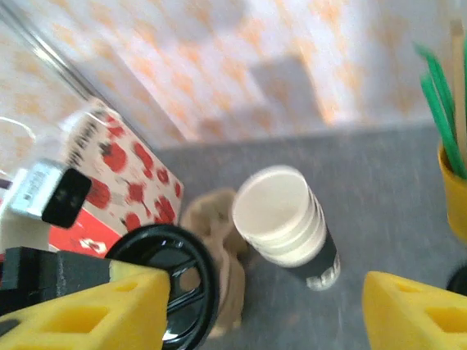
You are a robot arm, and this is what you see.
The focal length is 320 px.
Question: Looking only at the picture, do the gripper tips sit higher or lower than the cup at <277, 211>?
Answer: Lower

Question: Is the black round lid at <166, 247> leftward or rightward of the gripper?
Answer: left

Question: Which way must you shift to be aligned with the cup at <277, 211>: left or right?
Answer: right

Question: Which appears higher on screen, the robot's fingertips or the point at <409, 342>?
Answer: The robot's fingertips

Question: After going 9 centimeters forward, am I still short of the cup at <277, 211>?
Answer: Yes

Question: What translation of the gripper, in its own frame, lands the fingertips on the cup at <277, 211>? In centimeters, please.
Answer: right by 1.2, then down by 11.4, then forward by 20.7

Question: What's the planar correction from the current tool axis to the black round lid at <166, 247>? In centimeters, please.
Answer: left by 6.9, then down by 7.6

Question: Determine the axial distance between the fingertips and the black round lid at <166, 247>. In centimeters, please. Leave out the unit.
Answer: 10.7

